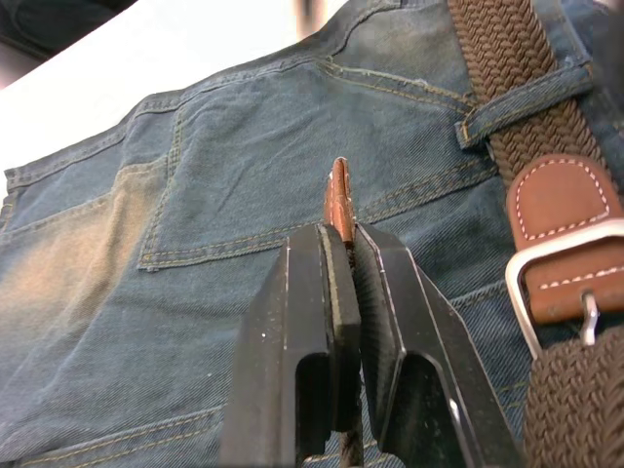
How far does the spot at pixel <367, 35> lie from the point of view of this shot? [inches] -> 9.7 in
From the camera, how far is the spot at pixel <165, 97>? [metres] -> 0.331 m
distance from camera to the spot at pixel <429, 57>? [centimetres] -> 20.6 cm
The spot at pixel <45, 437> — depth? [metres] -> 0.185 m
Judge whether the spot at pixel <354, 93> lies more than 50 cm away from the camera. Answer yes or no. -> No
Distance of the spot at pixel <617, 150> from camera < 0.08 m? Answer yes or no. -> No
